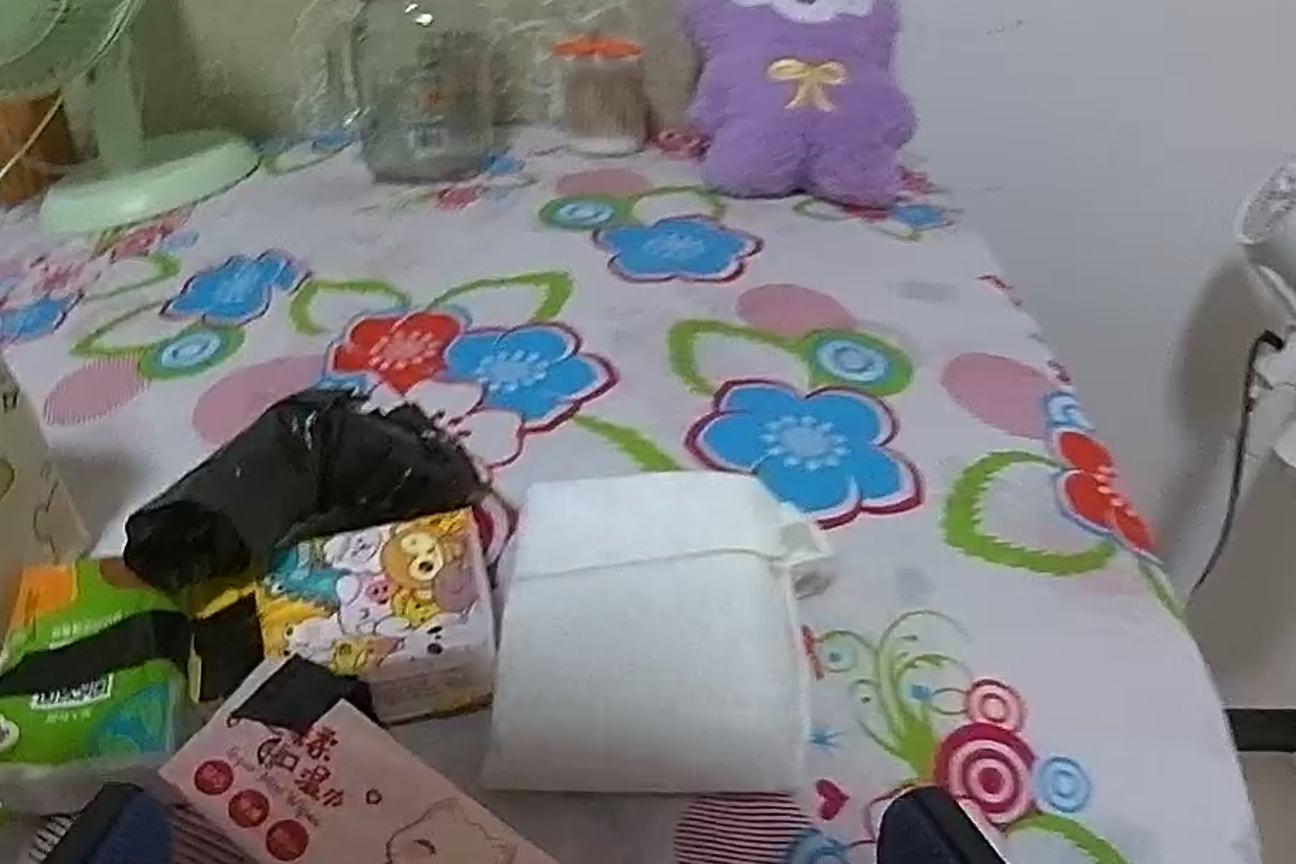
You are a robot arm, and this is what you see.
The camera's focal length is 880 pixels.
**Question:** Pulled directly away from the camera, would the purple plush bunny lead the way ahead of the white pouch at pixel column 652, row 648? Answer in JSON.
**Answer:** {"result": "yes"}

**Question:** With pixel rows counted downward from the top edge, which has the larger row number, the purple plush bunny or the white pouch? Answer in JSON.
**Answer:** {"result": "the white pouch"}

